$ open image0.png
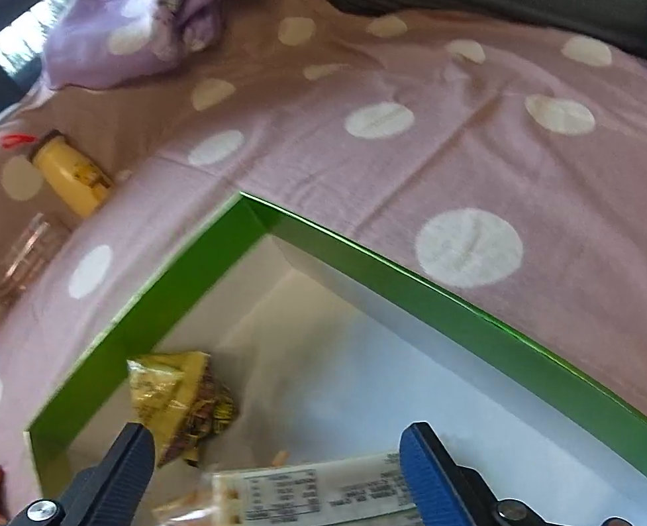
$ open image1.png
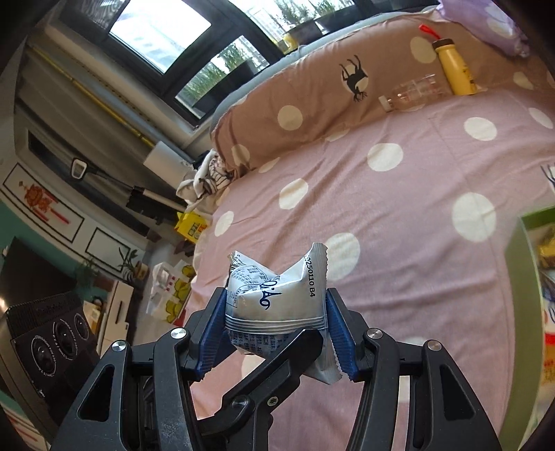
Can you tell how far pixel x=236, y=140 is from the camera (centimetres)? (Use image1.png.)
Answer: 58
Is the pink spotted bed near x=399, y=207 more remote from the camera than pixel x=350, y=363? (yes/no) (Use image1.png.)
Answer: yes
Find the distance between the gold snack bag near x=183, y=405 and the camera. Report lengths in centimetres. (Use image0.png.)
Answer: 19
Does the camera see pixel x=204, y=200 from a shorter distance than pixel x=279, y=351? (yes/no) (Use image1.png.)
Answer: no
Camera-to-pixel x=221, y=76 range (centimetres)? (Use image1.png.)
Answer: 95
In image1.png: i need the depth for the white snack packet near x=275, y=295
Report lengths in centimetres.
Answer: 10
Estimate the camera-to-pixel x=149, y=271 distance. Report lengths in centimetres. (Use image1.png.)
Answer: 198
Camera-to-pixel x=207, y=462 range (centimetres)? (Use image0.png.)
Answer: 21
